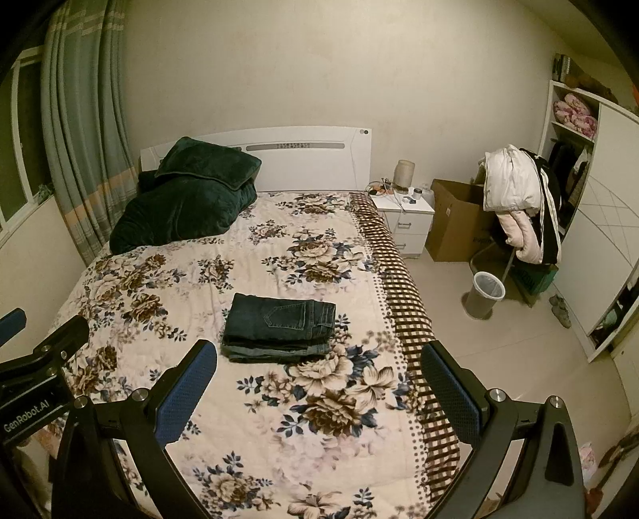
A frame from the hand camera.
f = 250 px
camera to the waste bin @ x=483, y=296 longer than camera to the cardboard box @ x=455, y=224?

no

How far does the camera sit from the white nightstand @ x=407, y=220? Answer in a sentence.

The white nightstand @ x=407, y=220 lies at roughly 147.8 cm from the camera.

Need to know if the point at x=283, y=401 is further from the camera than the point at x=359, y=237.

no

I need the actual distance from the waste bin @ x=483, y=296 to the cardboard box @ x=455, y=224, not the on-screen one. Answer in a sentence.

The waste bin @ x=483, y=296 and the cardboard box @ x=455, y=224 are 54.7 cm apart.

Farther one, the point at x=280, y=248 or the point at x=434, y=275? Answer in a sentence.

Seen from the camera, of the point at x=280, y=248 and the point at x=434, y=275 the further one is the point at x=434, y=275.

